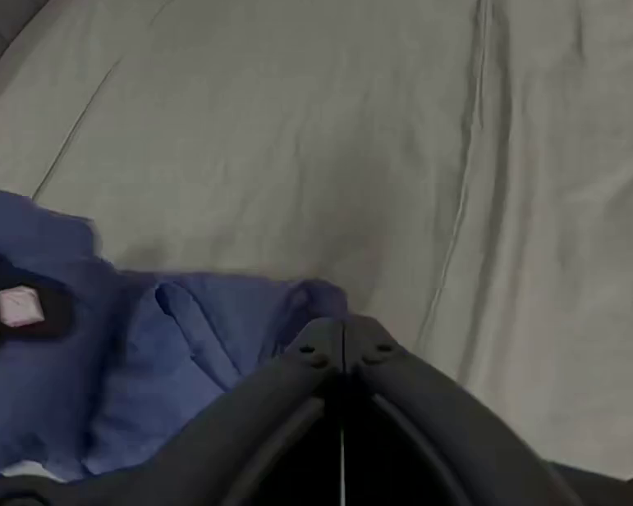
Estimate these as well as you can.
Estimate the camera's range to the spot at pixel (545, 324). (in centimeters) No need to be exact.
~25 cm
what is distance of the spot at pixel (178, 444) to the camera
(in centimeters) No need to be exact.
~7 cm
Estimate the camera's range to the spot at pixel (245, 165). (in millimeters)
~393 mm
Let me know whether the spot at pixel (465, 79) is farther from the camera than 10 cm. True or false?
true
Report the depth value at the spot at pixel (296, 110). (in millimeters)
~400 mm
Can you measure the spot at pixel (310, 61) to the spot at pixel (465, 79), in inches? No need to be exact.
~6 in
